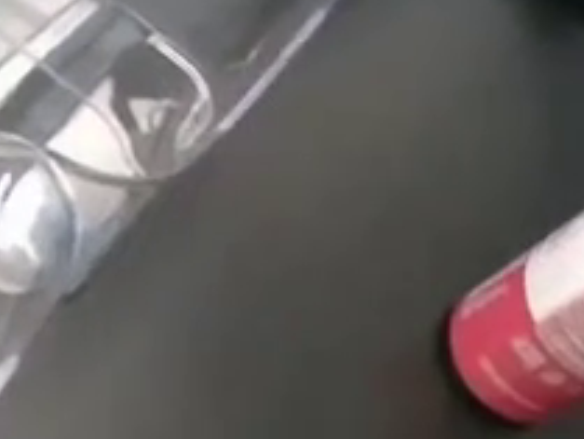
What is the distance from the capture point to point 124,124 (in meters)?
0.376

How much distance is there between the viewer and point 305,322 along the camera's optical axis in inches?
14.56

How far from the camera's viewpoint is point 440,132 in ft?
1.508

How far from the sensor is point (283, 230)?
15.23 inches

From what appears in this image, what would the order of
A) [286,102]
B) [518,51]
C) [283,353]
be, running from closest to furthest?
[283,353] → [286,102] → [518,51]

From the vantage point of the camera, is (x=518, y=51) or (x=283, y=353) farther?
(x=518, y=51)

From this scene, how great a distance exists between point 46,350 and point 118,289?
0.127ft

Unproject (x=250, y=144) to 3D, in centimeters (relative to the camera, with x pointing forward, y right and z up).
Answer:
(40.1, -1.9, 3.2)

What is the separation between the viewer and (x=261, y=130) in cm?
40.8

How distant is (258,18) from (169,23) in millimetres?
43

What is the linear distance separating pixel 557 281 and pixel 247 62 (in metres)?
0.165

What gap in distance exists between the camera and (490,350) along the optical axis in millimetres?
370

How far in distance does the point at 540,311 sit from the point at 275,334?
0.102 m

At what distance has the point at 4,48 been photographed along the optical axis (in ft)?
1.205

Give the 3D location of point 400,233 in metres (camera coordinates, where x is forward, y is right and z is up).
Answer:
(0.416, 0.049, -0.007)

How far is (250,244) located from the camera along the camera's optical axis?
0.376m

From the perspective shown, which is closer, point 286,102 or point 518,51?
point 286,102

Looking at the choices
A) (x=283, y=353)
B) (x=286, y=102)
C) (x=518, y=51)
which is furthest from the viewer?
(x=518, y=51)

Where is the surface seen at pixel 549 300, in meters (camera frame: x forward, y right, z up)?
(0.343, 0.096, -0.031)

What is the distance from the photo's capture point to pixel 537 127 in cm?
49.5

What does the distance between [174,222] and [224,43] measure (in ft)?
0.320

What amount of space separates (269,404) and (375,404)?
4.8 centimetres
